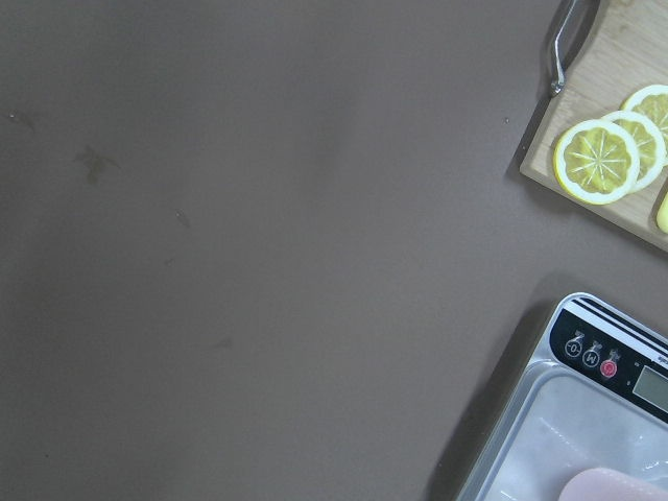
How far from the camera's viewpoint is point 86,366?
31.8 cm

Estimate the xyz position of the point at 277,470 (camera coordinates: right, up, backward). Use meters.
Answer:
(-0.039, -0.147, -0.328)

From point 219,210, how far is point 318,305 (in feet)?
0.31

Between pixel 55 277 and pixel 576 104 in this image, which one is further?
pixel 576 104

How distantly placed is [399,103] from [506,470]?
9.98 inches

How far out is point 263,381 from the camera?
329 mm

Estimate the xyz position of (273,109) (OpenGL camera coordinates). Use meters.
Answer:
(-0.042, 0.100, -0.335)

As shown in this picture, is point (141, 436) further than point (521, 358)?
No

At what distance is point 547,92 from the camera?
35.4cm

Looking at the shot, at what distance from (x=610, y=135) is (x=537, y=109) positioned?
0.05 m

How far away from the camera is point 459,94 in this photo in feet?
1.14

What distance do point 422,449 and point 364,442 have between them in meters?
0.04

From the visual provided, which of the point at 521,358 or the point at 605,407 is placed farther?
the point at 521,358

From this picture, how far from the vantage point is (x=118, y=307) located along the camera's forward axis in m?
0.32

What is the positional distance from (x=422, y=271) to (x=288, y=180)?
0.11 metres

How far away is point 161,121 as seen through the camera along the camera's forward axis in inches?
12.90

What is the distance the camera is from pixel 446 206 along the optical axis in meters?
0.34

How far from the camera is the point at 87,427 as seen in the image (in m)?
0.32

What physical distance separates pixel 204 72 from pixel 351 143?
0.365 ft

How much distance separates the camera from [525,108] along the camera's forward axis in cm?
35.2

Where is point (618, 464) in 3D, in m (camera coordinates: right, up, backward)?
(0.184, -0.137, -0.313)
